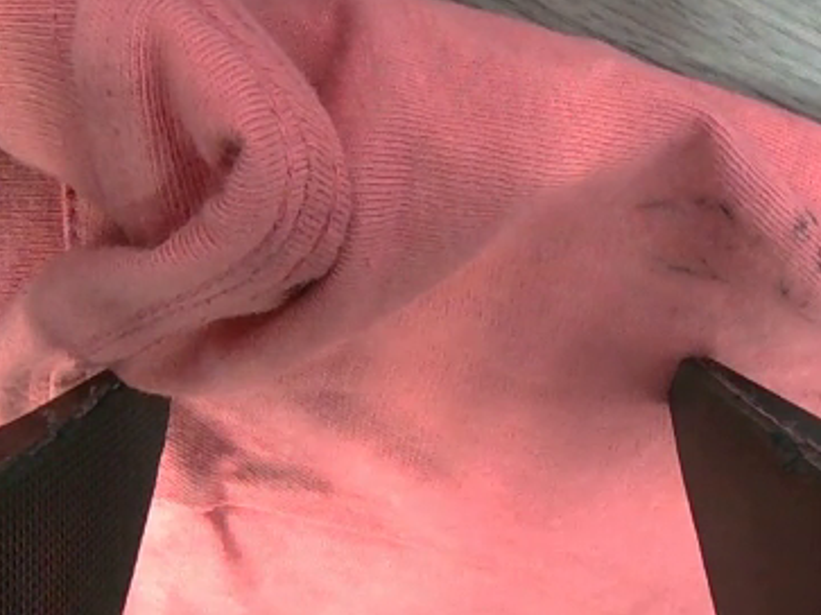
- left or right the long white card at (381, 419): Can't see any long white card
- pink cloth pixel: (491, 308)
